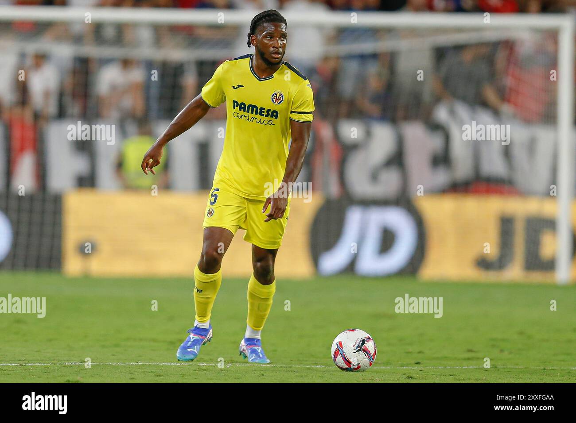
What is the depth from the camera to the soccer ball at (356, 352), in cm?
624.6
